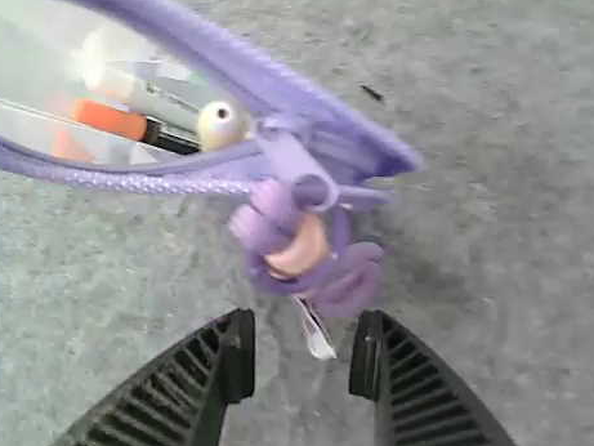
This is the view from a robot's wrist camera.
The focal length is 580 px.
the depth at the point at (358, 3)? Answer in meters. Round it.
Close to 0.35 meters.
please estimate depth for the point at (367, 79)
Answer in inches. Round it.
13 inches from the camera.
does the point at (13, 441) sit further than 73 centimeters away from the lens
No
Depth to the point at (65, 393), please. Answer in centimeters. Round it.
Approximately 31 centimeters.
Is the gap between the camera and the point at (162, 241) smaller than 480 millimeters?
Yes
